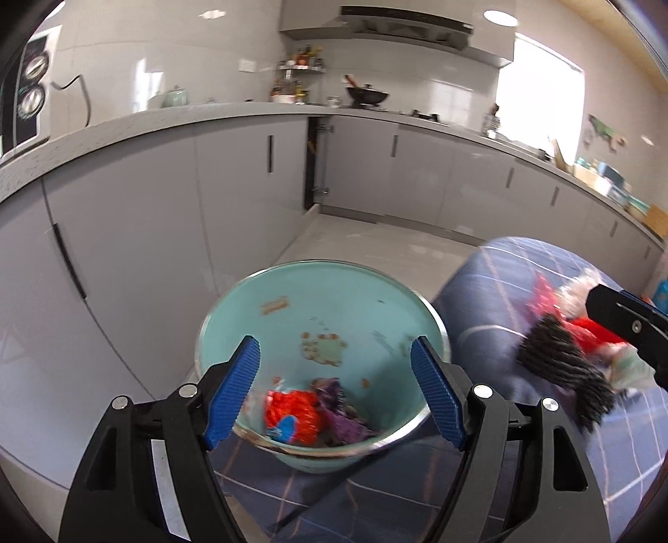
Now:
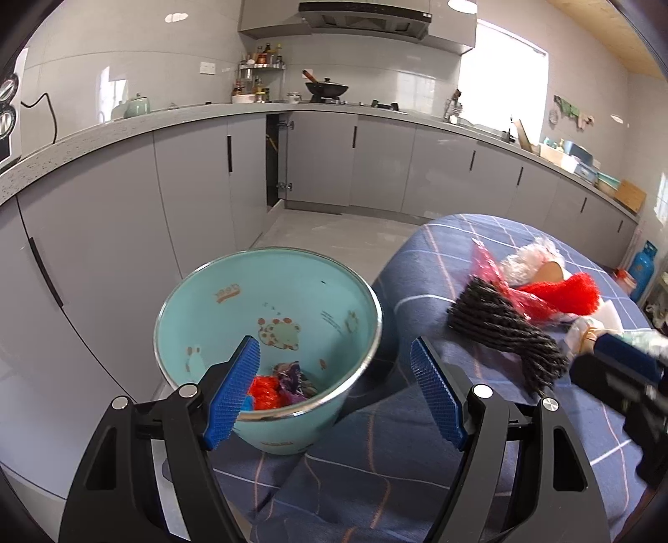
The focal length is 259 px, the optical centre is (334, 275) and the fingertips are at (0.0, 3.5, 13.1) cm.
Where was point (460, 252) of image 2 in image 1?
[517, 279]
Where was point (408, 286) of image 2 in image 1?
[473, 315]
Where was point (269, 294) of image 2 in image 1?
[319, 309]
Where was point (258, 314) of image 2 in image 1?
[304, 328]
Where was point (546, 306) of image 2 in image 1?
[596, 341]
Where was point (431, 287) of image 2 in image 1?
[496, 317]
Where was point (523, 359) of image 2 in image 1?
[578, 395]
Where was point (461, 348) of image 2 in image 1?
[529, 383]
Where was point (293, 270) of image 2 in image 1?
[348, 286]
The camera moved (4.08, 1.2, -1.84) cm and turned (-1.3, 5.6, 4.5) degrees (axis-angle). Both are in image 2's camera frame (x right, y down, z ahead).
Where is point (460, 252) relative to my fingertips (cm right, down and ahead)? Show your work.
In image 1: (517, 279)
Lens distortion: too large to triangulate
Depth by eye ~ 31.9 cm
Right of the camera ~ 17.0 cm
Down from the camera ~ -3.1 cm
From the fingertips = (right, down, depth) - fingertips = (17.0, -3.1, 31.9) - (0.0, 3.5, 13.1) = (17.0, -6.6, 18.8) cm
Between the fingers? no
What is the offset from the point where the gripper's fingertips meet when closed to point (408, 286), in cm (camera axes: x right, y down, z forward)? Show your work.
In image 1: (473, 315)
Lens distortion: too large to triangulate
Depth by eye ~ 25.3 cm
Right of the camera ~ 7.4 cm
Down from the camera ~ 1.2 cm
From the fingertips = (right, down, depth) - fingertips = (7.4, 1.2, 25.3) - (0.0, 3.5, 13.1) = (7.4, -2.3, 12.2) cm
Between the fingers? no
